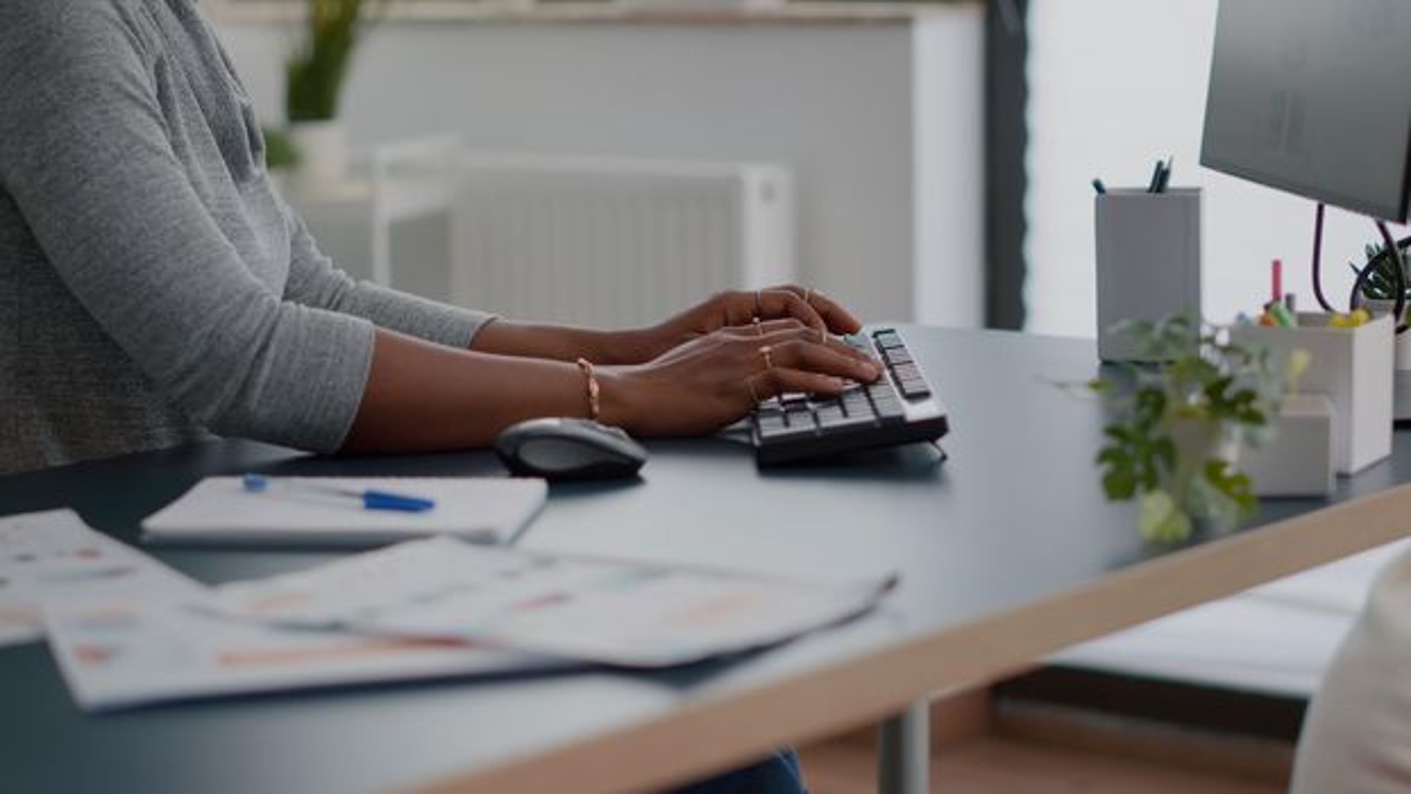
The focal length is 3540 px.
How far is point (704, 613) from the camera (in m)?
1.805
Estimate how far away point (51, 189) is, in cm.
222.2
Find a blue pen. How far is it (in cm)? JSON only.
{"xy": [334, 491], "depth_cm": 211.5}
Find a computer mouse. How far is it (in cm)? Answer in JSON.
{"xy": [568, 450], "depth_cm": 215.6}
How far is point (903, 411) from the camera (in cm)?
220.4
